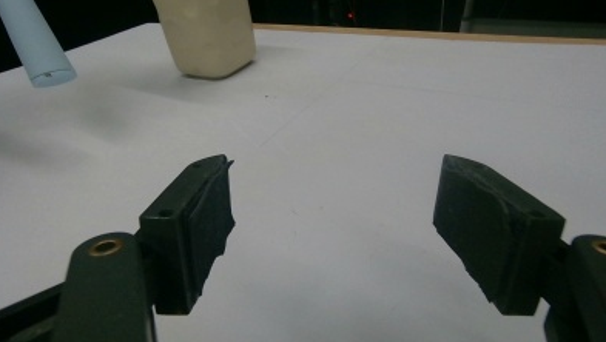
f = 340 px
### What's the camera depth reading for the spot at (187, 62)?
14.8 inches

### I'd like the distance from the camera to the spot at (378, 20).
65.3 inches

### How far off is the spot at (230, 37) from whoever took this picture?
14.2 inches

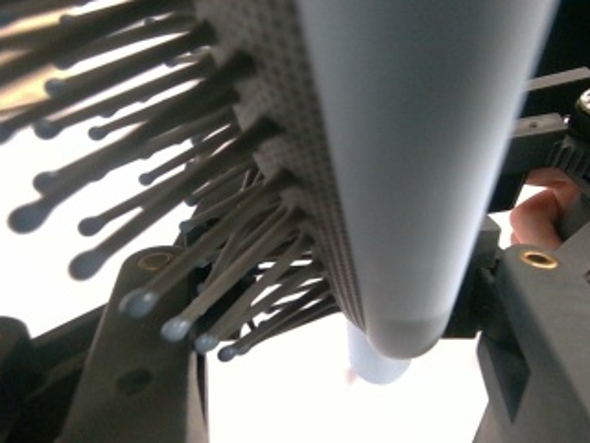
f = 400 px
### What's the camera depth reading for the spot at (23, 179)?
8.3 inches

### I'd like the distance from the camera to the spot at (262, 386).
7.3 inches

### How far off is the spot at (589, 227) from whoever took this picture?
4.8 inches

